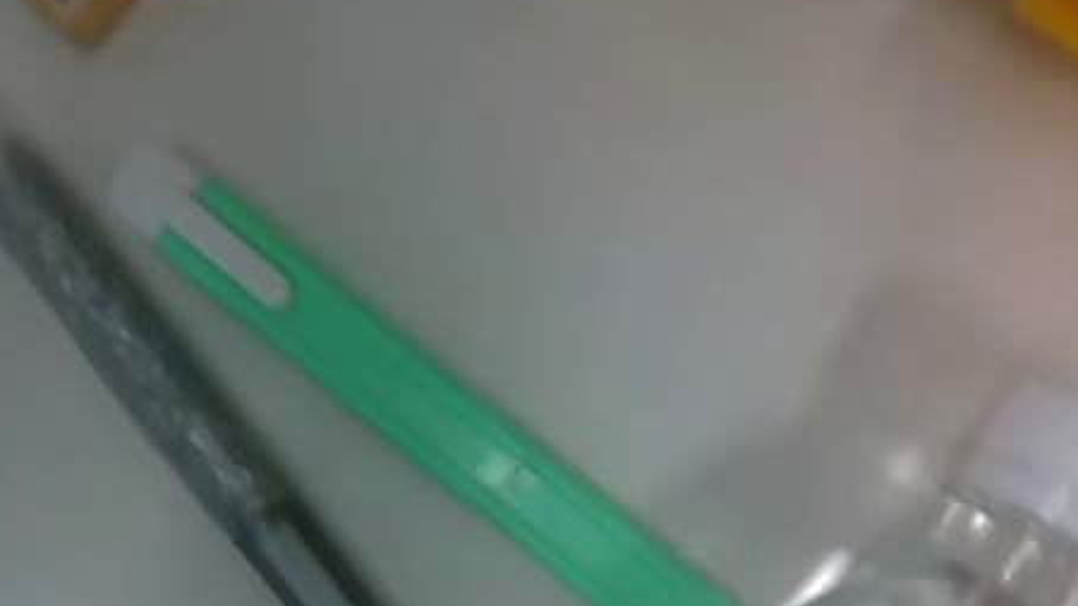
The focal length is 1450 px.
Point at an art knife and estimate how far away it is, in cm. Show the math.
Pixel: (444, 446)
Edge pixels: (394, 445), (453, 372)
Apparent size = √((453 - 394)² + (445 - 372)²) = 94 px
Physical size ≈ 1.5 cm
Distance = focal length × physical size / apparent size = 1450 × 1.5 / 94 = 23.1 cm
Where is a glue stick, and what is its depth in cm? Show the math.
Pixel: (178, 446)
Edge pixels: (146, 436), (215, 384)
Apparent size = √((215 - 146)² + (436 - 384)²) = 86 px
Physical size ≈ 1.4 cm
Distance = focal length × physical size / apparent size = 1450 × 1.4 / 86 = 23.6 cm
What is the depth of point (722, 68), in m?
0.22
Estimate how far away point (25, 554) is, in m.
0.26
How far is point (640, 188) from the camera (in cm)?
22.6
